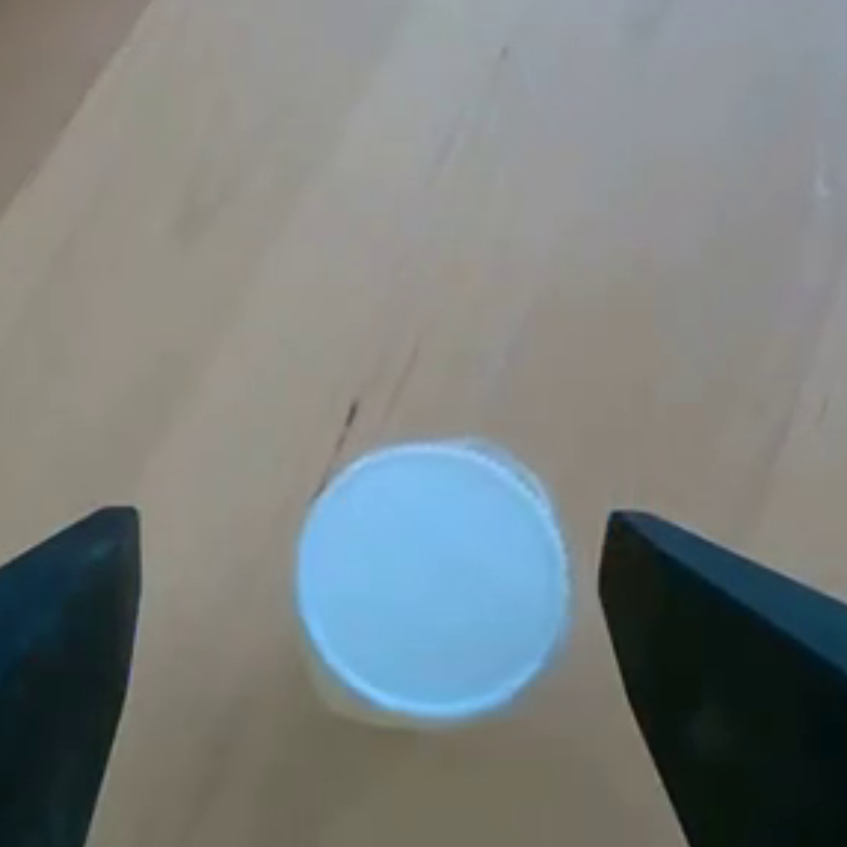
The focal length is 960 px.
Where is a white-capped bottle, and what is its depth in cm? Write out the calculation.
Position in the image: (430, 584)
Edges: (433, 442), (433, 727)
Span in pixels = 727 - 442 = 285 px
Real span ≈ 2.7 cm
Distance = focal length × real span / span in pixels = 960 × 2.7 / 285 = 9.1 cm
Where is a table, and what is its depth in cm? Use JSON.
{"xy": [750, 214], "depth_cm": 17.3}
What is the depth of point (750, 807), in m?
0.079
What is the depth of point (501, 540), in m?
0.093
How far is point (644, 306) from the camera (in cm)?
16.7
